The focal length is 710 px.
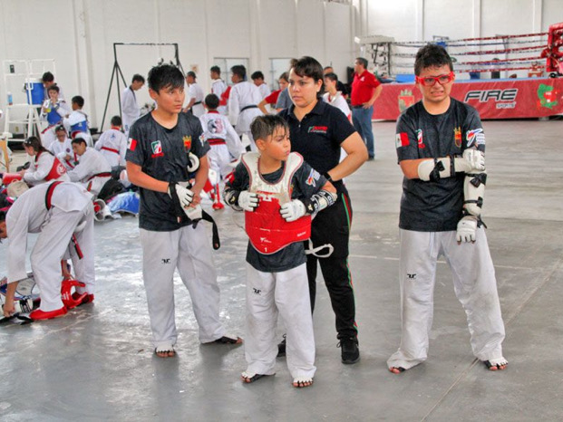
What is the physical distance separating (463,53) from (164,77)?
81.5 feet

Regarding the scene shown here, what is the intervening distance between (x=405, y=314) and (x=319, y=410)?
786 mm

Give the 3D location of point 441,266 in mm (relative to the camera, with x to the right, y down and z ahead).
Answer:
(1455, 506, 6379)

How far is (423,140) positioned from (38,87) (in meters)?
15.5

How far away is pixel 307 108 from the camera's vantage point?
415 centimetres

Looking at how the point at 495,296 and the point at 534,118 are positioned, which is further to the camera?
the point at 534,118

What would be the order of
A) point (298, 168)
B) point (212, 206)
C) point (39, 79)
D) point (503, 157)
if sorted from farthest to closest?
point (39, 79), point (503, 157), point (212, 206), point (298, 168)

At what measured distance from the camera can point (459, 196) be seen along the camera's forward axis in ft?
12.9

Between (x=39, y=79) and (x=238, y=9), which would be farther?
(x=238, y=9)

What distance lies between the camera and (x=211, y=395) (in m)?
3.93

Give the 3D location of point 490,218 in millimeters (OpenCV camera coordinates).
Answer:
(2446, 90, 8203)

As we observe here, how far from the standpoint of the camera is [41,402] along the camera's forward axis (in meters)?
3.97

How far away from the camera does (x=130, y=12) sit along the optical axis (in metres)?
21.9

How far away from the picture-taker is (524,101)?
2123 centimetres

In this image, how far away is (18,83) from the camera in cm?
1948

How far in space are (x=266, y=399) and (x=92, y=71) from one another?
18571mm

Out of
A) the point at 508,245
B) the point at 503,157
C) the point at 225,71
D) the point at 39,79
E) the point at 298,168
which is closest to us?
the point at 298,168

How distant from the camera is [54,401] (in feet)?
13.0

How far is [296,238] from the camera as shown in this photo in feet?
12.7

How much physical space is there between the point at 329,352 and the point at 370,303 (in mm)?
1039

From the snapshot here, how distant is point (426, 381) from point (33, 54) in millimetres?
18342

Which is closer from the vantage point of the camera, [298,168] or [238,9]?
[298,168]

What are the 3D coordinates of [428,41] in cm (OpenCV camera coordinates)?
(639, -740, 3061)
